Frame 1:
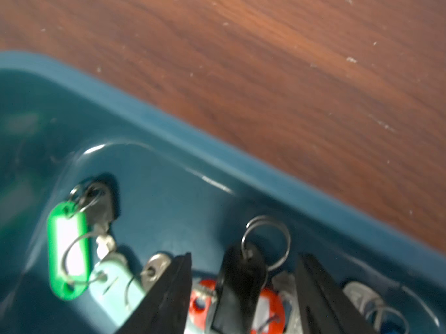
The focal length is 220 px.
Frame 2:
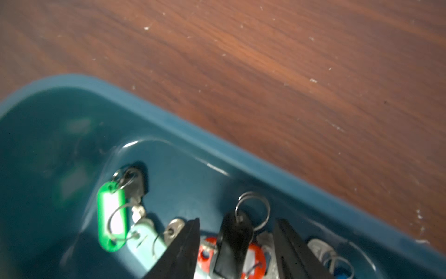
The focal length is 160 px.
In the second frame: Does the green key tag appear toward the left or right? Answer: left
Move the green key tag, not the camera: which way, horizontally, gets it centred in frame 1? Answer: right
